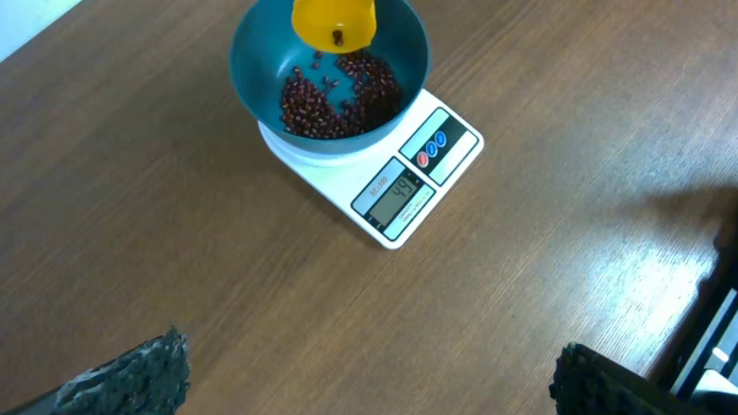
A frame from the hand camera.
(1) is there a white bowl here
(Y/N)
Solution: N
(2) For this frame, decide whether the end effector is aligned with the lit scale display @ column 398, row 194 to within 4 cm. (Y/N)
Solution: N
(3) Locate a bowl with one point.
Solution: column 261, row 61
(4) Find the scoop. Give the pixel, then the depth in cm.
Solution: column 334, row 21, 30.6 cm
